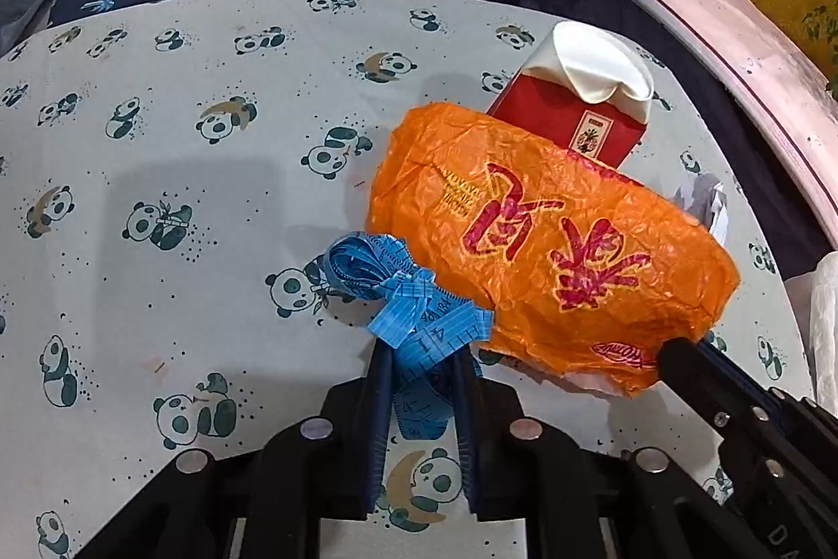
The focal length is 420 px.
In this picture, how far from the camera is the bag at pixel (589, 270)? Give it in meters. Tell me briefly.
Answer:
About 0.135 m.
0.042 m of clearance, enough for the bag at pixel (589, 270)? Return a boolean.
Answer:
False
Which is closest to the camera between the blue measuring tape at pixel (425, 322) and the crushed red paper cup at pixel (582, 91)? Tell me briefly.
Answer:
the blue measuring tape
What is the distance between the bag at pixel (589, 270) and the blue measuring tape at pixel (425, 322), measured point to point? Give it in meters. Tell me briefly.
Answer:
About 0.062 m apart.
